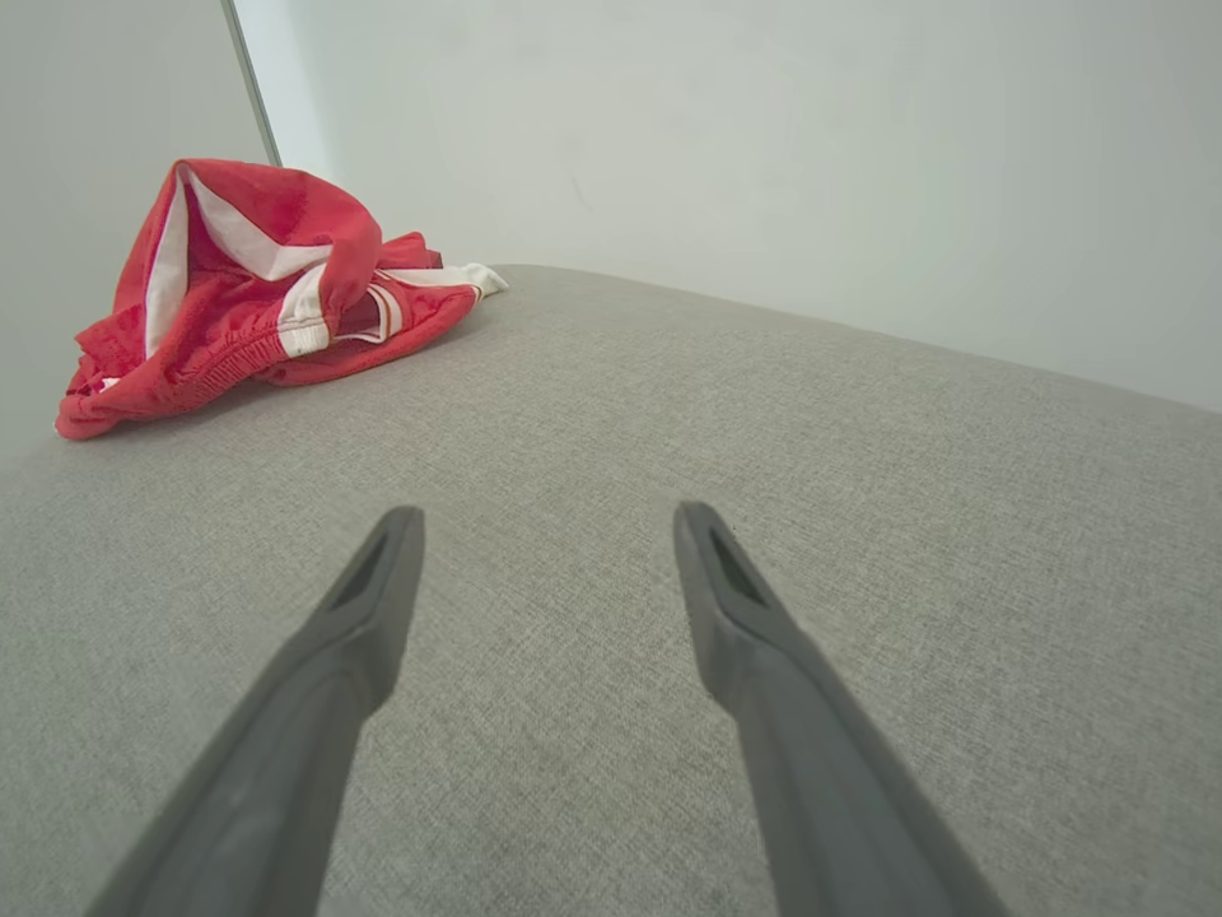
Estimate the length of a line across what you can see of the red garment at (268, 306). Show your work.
Physical span ≈ 12.2 cm
Opposite edges: (234, 162), (288, 385)
Apparent span = sqrt((288 - 234)^2 + (385 - 162)^2) = 229 px
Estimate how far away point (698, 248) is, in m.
0.632
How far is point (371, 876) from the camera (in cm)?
15.4
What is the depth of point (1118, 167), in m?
0.395
